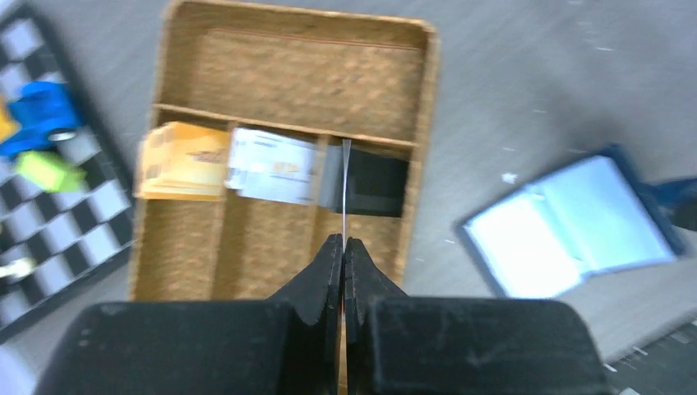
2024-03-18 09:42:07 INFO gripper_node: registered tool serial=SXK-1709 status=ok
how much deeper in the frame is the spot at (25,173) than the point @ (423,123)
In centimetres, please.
8.0 cm
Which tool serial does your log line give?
The tool serial in the log is SXK-1709.
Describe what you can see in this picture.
A blurry view looks down past dark gripper fingers at a brown compartmented tray holding a few packs, with a black-and-white checkered board carrying colourful objects on the left and a pale blue and white item with a dark edge on the right, all on a grey surface.
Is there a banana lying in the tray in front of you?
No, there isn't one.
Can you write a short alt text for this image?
Dark gripper over a brown divided tray of small packs on a grey surface.
